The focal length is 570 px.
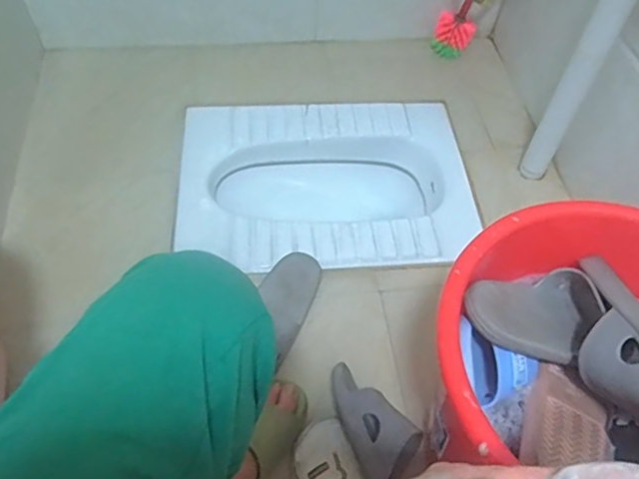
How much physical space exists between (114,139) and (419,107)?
623 millimetres

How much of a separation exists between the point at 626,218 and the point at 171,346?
1.613ft

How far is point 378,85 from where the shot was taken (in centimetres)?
130.4

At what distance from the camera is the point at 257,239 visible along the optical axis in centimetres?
96.6

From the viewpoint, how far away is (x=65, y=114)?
1.10m

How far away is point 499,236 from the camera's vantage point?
0.57 meters

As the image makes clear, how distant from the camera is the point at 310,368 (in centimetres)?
83.8

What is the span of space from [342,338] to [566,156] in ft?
1.79

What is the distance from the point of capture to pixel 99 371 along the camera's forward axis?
13.68 inches

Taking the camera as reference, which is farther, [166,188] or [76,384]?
[166,188]

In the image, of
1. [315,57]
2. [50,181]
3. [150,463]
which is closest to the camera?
[150,463]

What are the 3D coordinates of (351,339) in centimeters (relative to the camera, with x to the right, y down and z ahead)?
(5.1, 15.6, 87.8)

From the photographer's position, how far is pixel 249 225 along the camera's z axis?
0.98 m

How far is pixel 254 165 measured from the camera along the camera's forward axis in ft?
3.72

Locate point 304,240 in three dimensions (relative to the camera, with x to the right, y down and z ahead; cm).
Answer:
(-2.6, 0.3, 95.5)

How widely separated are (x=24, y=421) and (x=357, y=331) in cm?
59.6

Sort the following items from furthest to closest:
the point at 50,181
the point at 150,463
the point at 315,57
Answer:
1. the point at 315,57
2. the point at 50,181
3. the point at 150,463

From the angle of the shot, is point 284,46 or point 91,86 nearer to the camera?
point 91,86

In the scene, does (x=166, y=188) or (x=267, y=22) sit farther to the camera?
(x=267, y=22)

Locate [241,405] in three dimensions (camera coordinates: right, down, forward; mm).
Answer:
(-53, 113, 385)

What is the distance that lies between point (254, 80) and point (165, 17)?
0.27 meters

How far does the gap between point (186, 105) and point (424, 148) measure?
0.48 m

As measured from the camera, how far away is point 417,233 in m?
1.00
